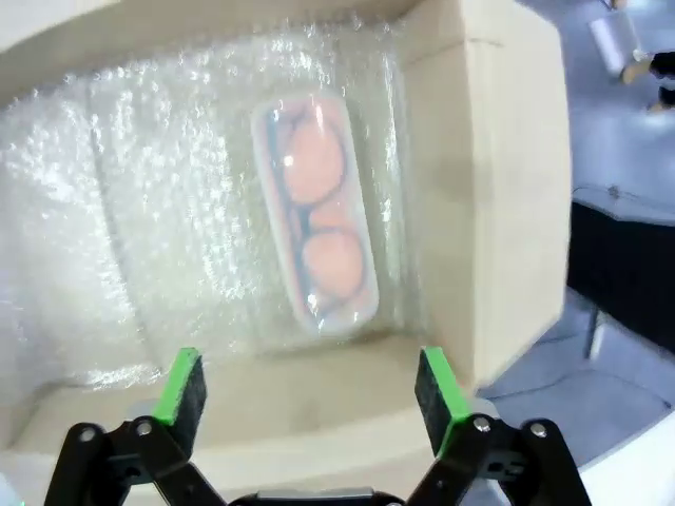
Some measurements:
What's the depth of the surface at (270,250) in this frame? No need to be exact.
0.26 metres

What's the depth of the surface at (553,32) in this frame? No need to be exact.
0.20 metres

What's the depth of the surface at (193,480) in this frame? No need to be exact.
0.07 metres

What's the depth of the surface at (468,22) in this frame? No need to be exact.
0.16 metres

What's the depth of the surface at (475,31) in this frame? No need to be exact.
0.16 metres

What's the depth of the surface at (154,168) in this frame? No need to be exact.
0.23 metres

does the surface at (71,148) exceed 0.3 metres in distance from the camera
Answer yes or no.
no

